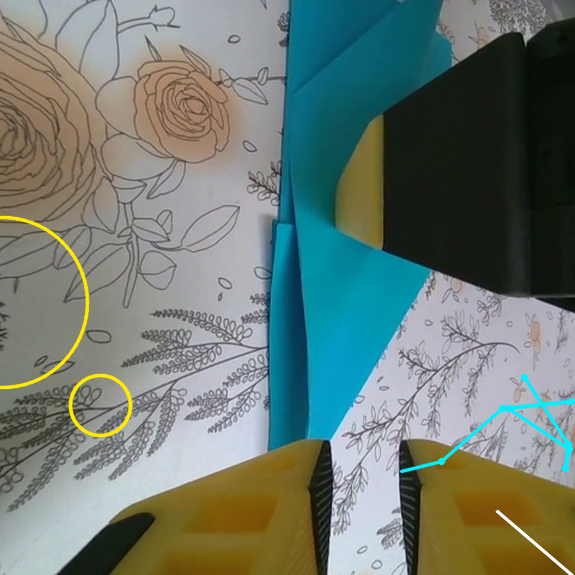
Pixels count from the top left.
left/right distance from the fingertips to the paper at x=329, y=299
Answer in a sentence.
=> The left/right displacement of the paper at x=329, y=299 relative to the tool tip is 11 mm left.
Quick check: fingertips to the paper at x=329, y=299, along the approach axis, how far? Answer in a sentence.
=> Along the tool axis, the paper at x=329, y=299 sits beyond the tool tip by 69 mm.
